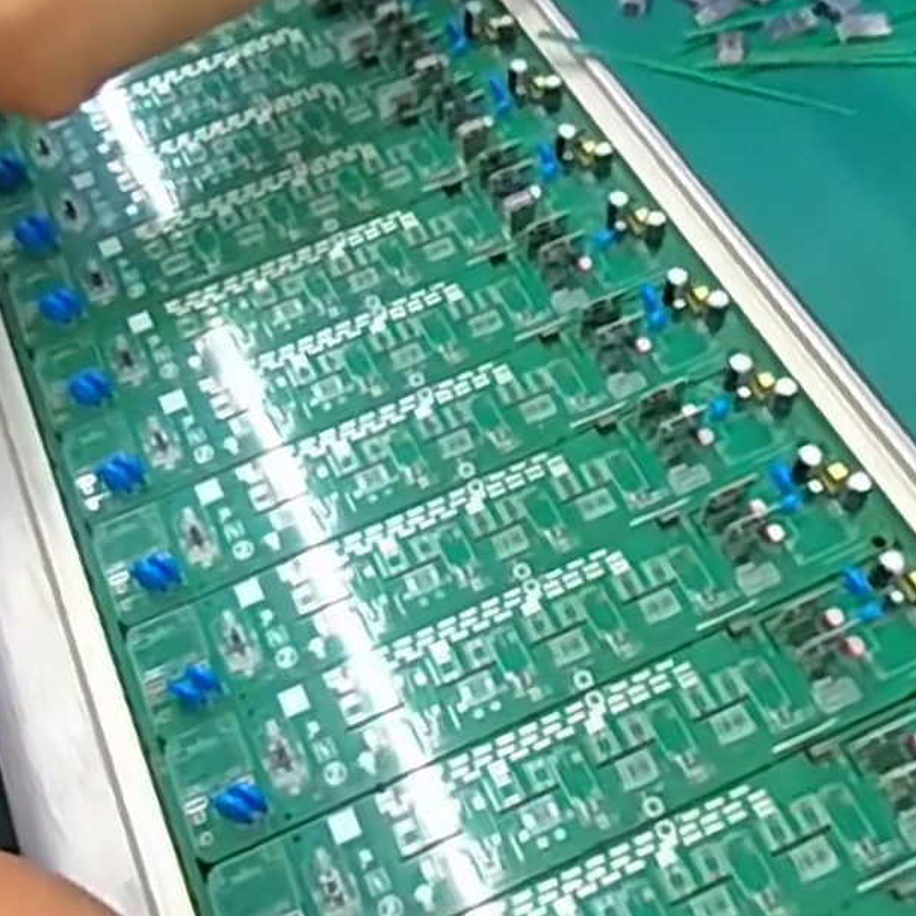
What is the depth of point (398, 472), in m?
0.472
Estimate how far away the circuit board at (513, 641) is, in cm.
42.9
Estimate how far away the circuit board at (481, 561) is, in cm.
45.4
